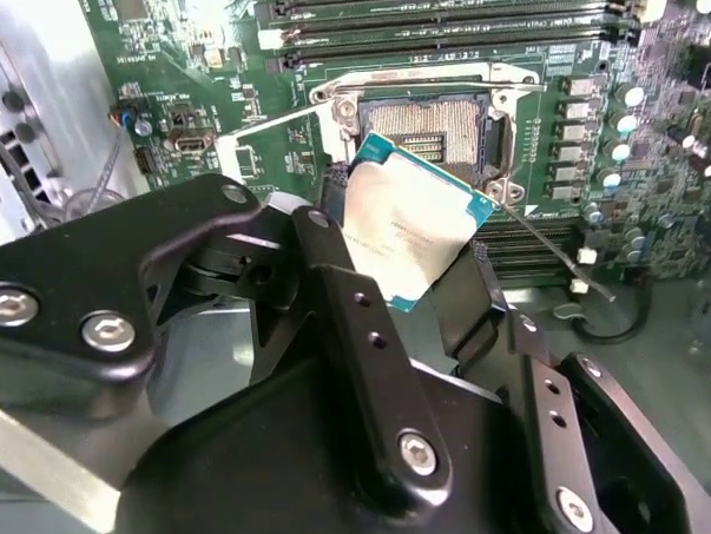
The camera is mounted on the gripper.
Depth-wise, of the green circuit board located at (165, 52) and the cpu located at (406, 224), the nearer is the cpu.
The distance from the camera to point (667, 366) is 22.2 cm.
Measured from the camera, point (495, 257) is 26.0 cm away.
